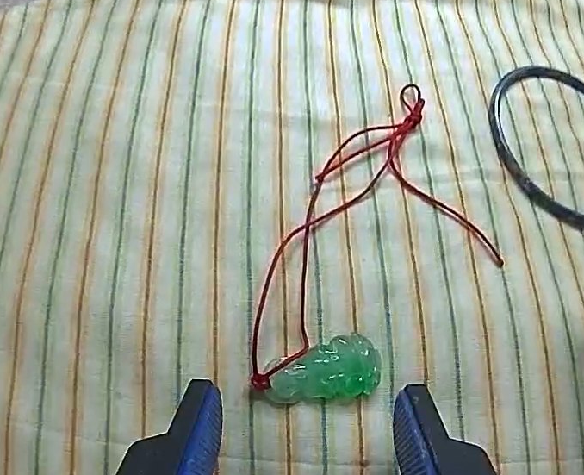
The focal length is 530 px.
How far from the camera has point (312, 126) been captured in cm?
16.8

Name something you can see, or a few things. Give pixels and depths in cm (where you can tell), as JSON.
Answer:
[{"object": "green jade pendant", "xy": [323, 379], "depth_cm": 13.2}, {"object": "dark blue-green bangle", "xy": [565, 148]}, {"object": "red cord", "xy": [356, 188]}]

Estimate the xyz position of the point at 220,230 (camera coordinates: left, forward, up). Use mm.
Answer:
(20, 150, 2)

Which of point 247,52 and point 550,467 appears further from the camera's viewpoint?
point 247,52

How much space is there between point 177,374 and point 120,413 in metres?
0.018

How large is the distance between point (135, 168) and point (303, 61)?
7.1cm

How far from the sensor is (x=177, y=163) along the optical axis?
158 millimetres

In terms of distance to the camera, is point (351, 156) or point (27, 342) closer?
point (27, 342)

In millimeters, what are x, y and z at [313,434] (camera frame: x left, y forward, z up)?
(-5, 127, -49)

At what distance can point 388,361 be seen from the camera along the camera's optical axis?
0.137 meters

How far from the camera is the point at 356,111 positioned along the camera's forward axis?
173mm

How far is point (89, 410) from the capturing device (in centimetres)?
12.4

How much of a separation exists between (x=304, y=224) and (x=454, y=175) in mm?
53

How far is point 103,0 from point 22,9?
0.113 ft

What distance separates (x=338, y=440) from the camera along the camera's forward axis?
12.7cm

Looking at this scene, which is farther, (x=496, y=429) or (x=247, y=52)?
(x=247, y=52)

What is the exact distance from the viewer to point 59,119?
0.162 meters

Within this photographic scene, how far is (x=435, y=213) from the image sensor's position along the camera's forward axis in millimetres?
158
